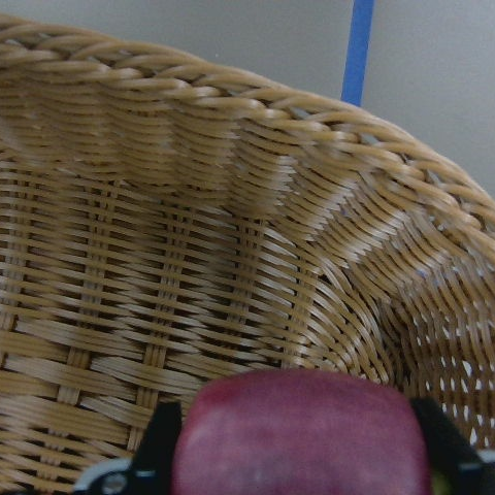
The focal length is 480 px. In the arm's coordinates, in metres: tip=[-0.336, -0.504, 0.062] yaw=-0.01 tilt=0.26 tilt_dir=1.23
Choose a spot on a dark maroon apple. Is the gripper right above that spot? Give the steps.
Dark maroon apple: pixel (292, 432)
Where the gripper would land: (294, 420)
Offset right in the image ≈ -0.005 m
Offset up in the image ≈ 0.004 m
Image right, in the arm's axes = (cos(yaw), sin(yaw)) = (cos(-0.01), sin(-0.01)) = (1.000, -0.010)
Image up, in the arm's axes = (-sin(yaw), cos(yaw)) = (0.010, 1.000)
Move = offset right × image right + offset up × image up = -0.005 × (1.000, -0.010) + 0.004 × (0.010, 1.000) = (-0.005, 0.004) m
Target = tip + move = (-0.336, -0.504) + (-0.005, 0.004) = (-0.341, -0.500) m
Distance to move = √((-0.005)² + 0.004²) = 0.006 m
Lined up (within 0.02 m)? 0.006 < 0.02, so yes
